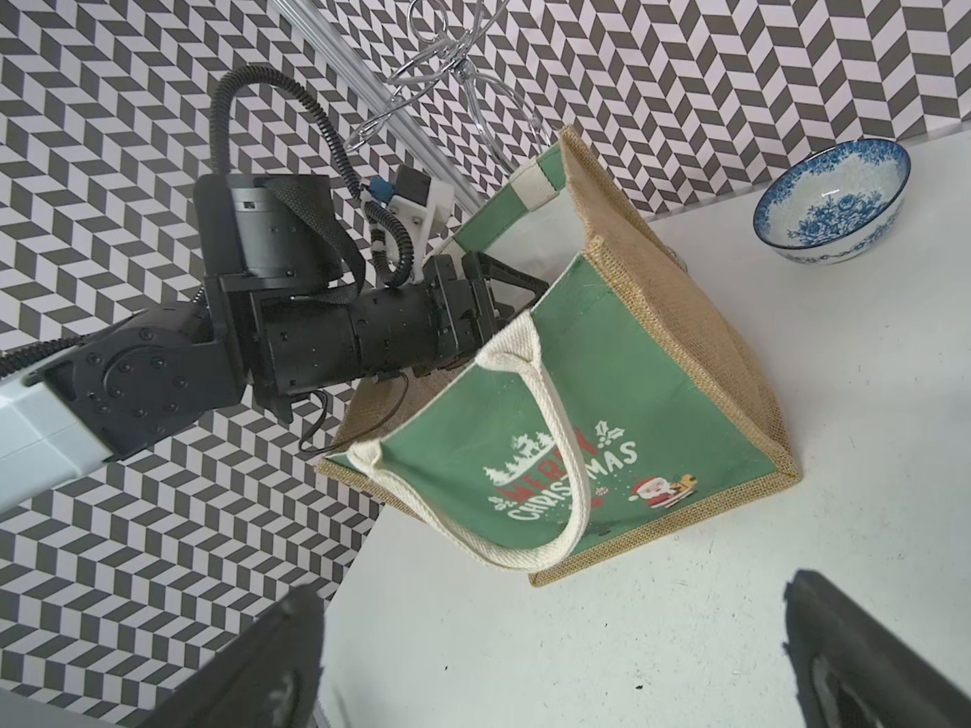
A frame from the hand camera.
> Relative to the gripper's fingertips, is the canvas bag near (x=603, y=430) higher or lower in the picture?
Higher.
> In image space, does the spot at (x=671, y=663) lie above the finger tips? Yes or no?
No.
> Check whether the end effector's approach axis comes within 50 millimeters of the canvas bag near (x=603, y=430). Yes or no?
No.
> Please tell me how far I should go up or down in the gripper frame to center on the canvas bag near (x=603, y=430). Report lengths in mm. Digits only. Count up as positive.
-88
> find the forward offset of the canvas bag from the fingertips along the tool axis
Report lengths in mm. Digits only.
177
